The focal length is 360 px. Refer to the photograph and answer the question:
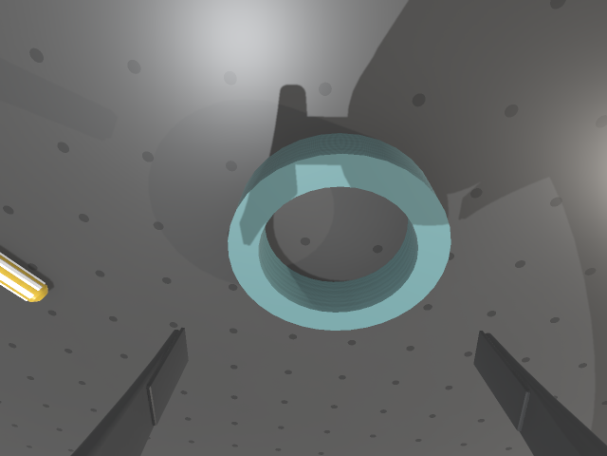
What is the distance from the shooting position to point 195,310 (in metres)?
0.23

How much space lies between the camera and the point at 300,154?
0.15 meters

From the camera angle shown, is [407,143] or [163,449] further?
[163,449]

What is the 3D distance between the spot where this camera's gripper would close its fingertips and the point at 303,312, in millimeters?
75

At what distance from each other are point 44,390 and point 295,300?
24.9 centimetres

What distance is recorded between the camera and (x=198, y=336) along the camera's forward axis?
0.25 meters

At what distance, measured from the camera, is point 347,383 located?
27.0cm

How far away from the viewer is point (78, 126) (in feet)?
0.54

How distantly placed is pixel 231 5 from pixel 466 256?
16.7 centimetres

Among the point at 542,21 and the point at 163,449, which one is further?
the point at 163,449

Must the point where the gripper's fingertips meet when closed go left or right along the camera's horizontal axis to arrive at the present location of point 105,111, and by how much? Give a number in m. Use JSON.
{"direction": "left", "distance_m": 0.098}

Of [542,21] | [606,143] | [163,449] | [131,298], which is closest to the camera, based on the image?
[542,21]

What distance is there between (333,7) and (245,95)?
1.92 inches

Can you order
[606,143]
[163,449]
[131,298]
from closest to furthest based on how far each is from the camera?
1. [606,143]
2. [131,298]
3. [163,449]

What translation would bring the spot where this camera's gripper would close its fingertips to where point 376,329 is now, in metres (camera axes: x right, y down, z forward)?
(0.039, 0.027, 0.115)

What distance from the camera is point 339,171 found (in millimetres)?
147

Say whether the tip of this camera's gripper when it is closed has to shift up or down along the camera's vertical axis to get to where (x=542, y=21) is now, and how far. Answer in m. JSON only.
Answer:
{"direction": "up", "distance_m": 0.117}

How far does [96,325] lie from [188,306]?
7.1cm

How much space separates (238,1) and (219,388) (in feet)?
0.85

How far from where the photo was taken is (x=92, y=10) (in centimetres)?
13.9

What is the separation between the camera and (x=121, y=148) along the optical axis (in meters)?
0.17

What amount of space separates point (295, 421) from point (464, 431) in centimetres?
14.3

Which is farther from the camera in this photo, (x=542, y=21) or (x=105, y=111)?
(x=105, y=111)

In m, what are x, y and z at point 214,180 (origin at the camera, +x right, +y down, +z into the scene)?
(-0.044, -0.023, 0.178)

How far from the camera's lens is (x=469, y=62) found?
0.14m

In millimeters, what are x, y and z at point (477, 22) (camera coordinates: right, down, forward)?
(66, -78, 136)

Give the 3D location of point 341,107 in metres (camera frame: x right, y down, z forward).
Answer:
(0.017, -0.052, 0.156)
